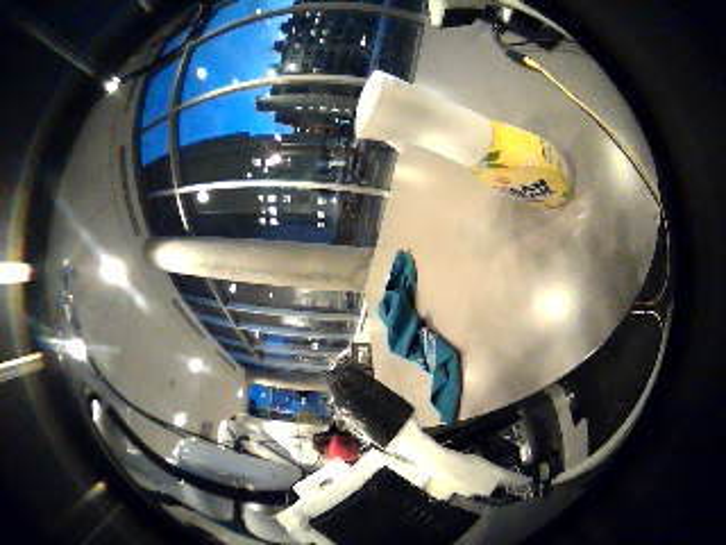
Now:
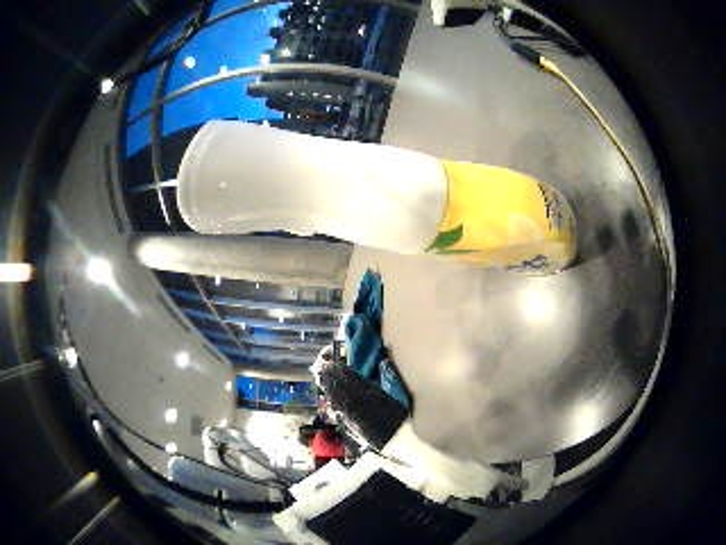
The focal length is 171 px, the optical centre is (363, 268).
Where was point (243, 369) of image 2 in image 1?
[256, 377]
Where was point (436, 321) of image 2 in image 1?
[478, 266]
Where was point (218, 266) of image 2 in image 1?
[237, 269]
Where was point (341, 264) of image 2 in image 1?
[360, 266]
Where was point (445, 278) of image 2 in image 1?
[481, 227]
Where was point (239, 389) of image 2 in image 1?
[251, 397]
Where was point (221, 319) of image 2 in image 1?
[235, 325]
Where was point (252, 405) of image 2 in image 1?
[264, 414]
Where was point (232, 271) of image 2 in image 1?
[251, 274]
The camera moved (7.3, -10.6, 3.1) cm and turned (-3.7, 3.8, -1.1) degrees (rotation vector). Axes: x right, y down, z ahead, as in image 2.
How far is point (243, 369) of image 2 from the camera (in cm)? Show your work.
In image 1: (256, 377)
Lens distortion: too large to triangulate
Depth by eye: about 445.4 cm
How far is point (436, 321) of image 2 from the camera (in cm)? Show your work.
In image 1: (478, 266)
Lens distortion: too large to triangulate
Depth by eye: about 26.5 cm
